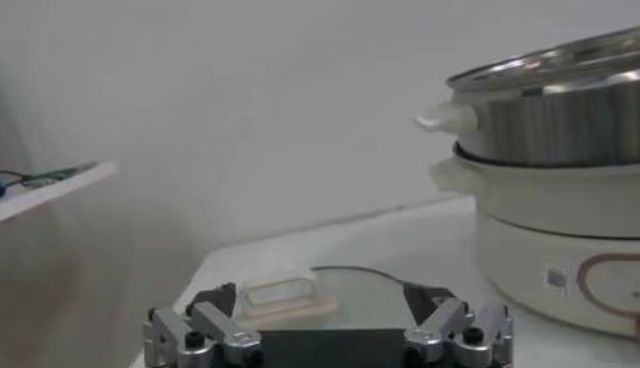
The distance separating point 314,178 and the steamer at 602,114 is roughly 20 in.
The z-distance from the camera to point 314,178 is 29 in.
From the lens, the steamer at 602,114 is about 11 in away.
